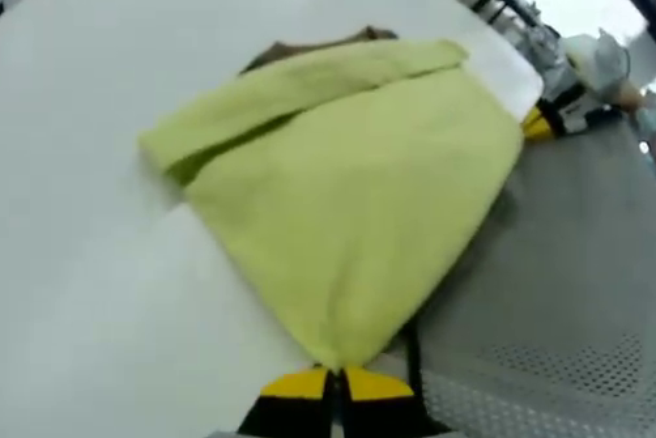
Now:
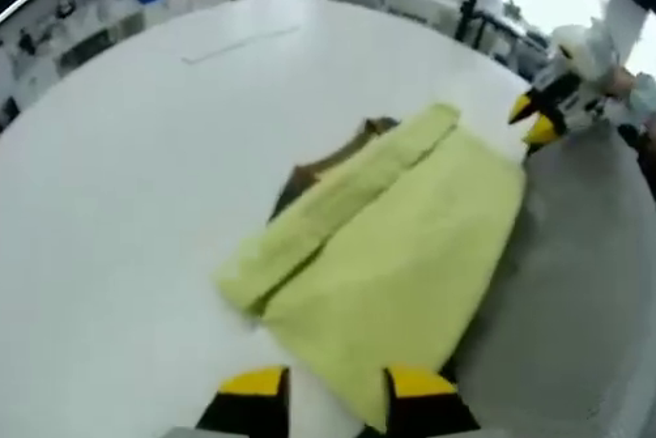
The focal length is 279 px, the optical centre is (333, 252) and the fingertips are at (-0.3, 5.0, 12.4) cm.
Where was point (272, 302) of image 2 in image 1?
[207, 167]
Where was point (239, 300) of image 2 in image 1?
[160, 157]
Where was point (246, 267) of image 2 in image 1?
[181, 119]
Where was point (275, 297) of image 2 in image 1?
[212, 161]
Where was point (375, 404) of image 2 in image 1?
[321, 328]
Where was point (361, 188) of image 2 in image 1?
[349, 76]
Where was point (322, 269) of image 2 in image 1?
[281, 142]
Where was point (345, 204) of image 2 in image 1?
[328, 85]
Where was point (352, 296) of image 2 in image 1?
[313, 179]
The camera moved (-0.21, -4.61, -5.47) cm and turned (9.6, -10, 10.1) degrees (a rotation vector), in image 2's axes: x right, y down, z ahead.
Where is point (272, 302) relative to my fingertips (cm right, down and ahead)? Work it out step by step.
Same point in image 1: (207, 167)
Lens distortion: too large to triangulate
Estimated depth ≈ 19.6 cm
Right of the camera = (x − centre x) × depth ÷ focal length = (272 − 333) × 19.6 ÷ 279 = -4.3 cm
Down from the camera = (y − centre y) × depth ÷ focal length = (302 − 252) × 19.6 ÷ 279 = 3.5 cm
From the fingertips = (right, down, depth) − fingertips = (-4.3, 3.5, 19.6) − (-0.3, 5.0, 12.4) = (-4.0, -1.5, 7.2) cm
If I closed now, would that point be between the fingertips? no
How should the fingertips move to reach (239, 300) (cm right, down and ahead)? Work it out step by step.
Same point in image 1: (160, 157)
Lens distortion: too large to triangulate
Estimated depth ≈ 19.1 cm
Right of the camera ≈ -6.8 cm
Down from the camera ≈ 3.4 cm
From the fingertips = (right, down, depth) − fingertips = (-6.8, 3.4, 19.1) − (-0.3, 5.0, 12.4) = (-6.5, -1.6, 6.7) cm
If I closed now, would that point be between the fingertips? no
